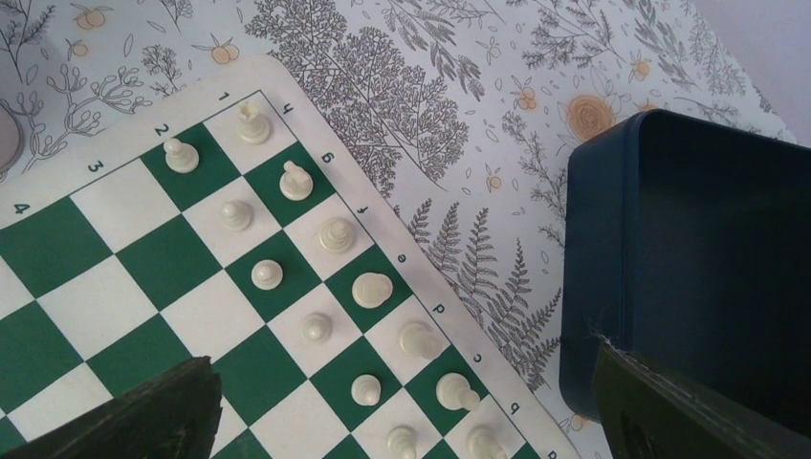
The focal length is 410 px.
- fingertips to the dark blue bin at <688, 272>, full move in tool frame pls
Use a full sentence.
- Go 196 mm to the right, 80 mm down and 188 mm forward.
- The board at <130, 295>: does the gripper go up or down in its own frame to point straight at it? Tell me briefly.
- Go down.
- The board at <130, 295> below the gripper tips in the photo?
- No.
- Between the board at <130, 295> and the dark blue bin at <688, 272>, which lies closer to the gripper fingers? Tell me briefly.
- The closer one is the board.
